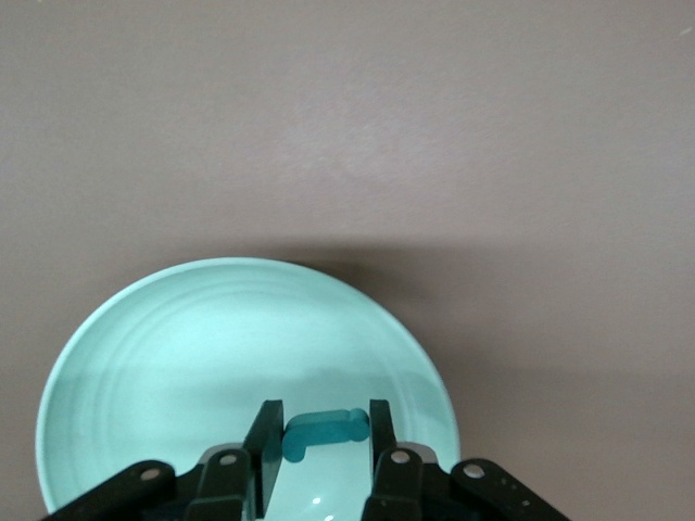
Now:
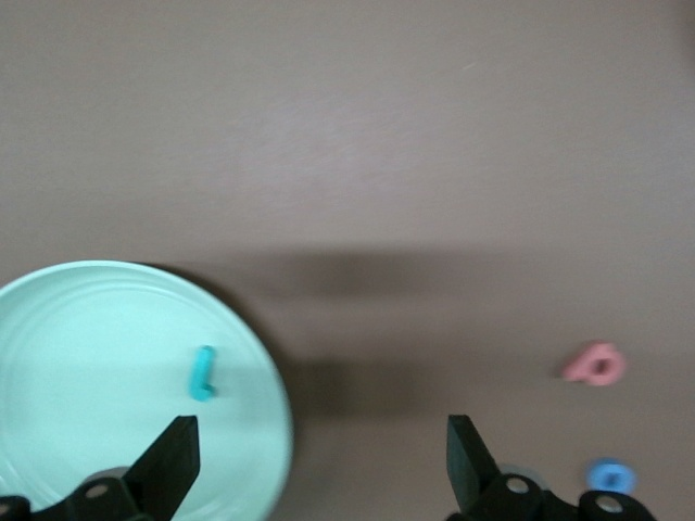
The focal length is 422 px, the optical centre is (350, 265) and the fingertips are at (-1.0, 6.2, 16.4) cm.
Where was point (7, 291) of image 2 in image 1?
[129, 291]
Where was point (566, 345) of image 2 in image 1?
out of view
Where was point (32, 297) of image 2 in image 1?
[151, 300]
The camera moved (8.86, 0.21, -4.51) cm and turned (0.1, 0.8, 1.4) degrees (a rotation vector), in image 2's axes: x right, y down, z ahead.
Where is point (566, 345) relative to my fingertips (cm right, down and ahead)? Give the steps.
In image 1: out of view, so can't triangulate
Depth by eye ~ 26.5 cm
Right of the camera ~ 13.7 cm
Down from the camera ~ 5.1 cm
Offset = (right, down, depth) - fingertips = (13.7, 5.1, 26.5) - (-1.0, 6.2, 16.4) = (14.7, -1.1, 10.1) cm
Between the fingers? no
